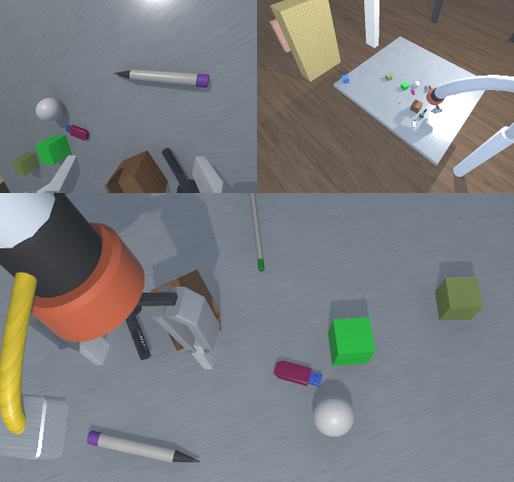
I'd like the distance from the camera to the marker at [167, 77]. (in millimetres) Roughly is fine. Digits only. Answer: 152
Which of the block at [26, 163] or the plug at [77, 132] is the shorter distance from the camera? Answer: plug
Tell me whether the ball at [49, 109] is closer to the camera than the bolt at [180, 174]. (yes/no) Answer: no
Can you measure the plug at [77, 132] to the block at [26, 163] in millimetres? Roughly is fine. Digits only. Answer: 180
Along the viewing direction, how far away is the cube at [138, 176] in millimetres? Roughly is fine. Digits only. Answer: 160
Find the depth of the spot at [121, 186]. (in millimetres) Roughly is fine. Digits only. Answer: 167
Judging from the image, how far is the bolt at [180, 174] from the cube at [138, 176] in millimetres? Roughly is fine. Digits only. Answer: 51
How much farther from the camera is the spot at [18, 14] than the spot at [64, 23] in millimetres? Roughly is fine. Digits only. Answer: 37
